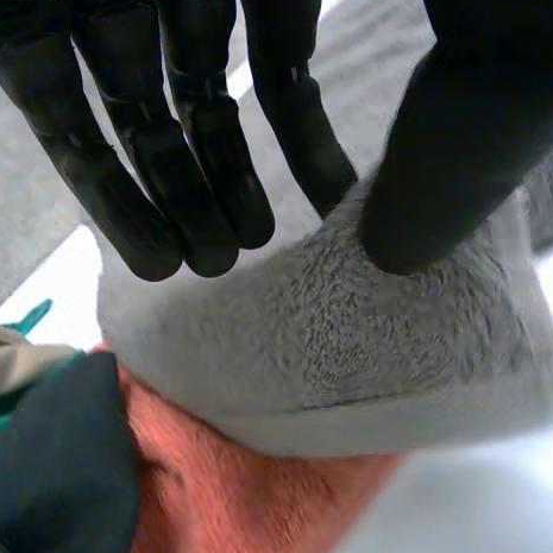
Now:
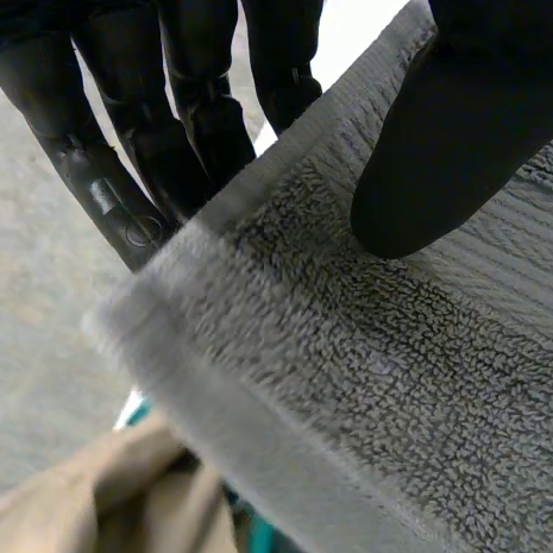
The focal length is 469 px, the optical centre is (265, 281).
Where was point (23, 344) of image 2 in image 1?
out of view
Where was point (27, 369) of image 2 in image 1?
out of view
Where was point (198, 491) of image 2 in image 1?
out of view
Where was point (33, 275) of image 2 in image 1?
out of view
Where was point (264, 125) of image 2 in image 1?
hidden
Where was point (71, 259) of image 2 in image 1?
out of view
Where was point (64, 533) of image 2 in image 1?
out of view
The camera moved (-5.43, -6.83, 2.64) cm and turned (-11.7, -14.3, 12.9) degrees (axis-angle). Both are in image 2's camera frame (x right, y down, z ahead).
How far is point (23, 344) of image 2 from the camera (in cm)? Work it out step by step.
Same point in image 1: out of view, so can't triangulate
Depth by eye ≈ 52.3 cm
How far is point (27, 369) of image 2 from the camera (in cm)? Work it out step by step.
Same point in image 1: out of view, so can't triangulate
Depth by eye ≈ 53.2 cm
